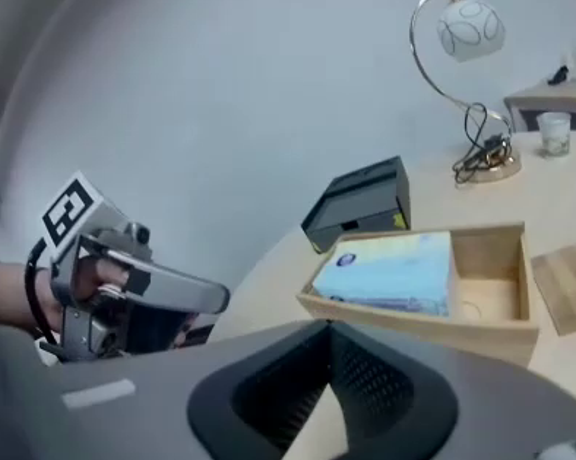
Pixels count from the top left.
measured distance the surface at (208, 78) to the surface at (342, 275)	109.5 centimeters
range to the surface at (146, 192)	109.9 centimeters
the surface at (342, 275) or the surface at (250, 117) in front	the surface at (342, 275)
